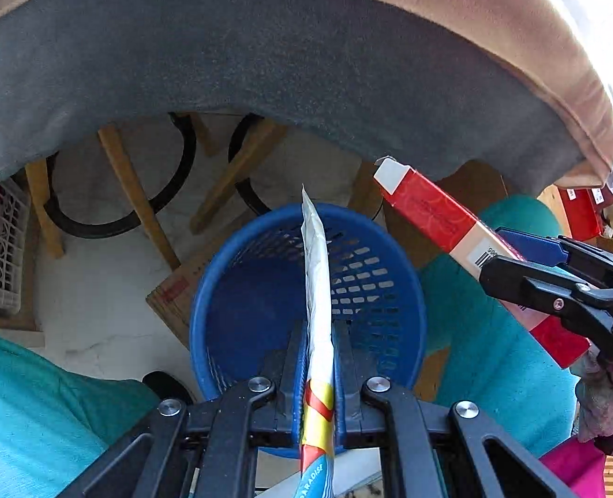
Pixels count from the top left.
Question: The point at <114, 267> is how far from the camera, in inches? Digits only.
Answer: 23.6

Question: The point at <456, 161> is how far from the camera, in inches? Digits only.
Answer: 10.4

Question: The point at <415, 327> is how far from the camera, in inches? Digits only.
Answer: 13.0

Question: The point at <485, 307> is how far from the camera, in inches? Digits only.
Answer: 10.6

